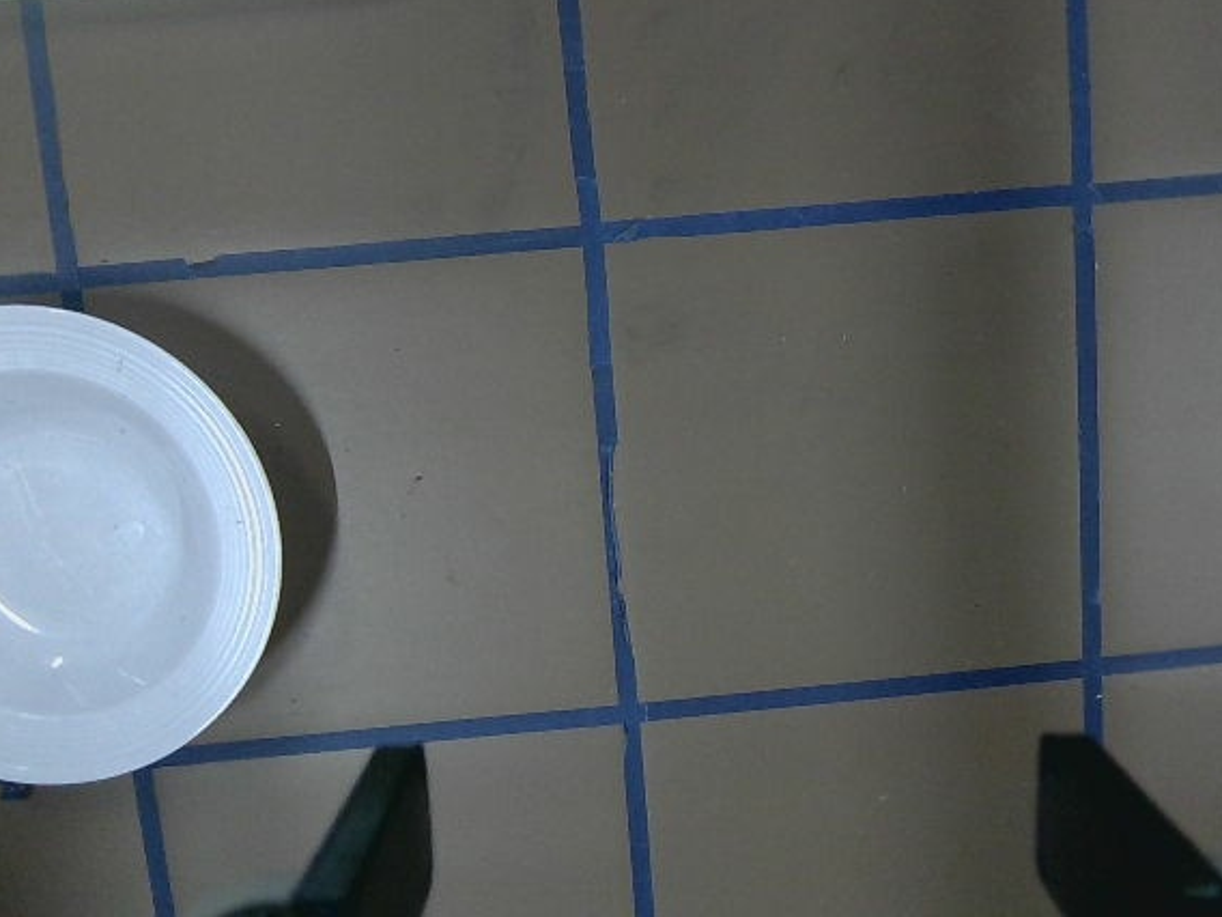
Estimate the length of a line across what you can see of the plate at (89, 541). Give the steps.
Actual size ≈ 20.8 cm
Edges: (120, 328), (120, 776)
Size in the image = 776 − 328 = 448 px
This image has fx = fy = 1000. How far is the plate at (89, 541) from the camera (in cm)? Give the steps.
Depth = focal length × actual size / size in the image = 1000 × 20.8 / 448 = 46.4 cm
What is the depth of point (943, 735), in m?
0.516
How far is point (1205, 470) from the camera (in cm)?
50.5
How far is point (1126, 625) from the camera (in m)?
0.513
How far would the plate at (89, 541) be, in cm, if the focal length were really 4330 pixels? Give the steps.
Depth = focal length × actual size / size in the image = 4330 × 20.8 / 448 = 201.0 cm
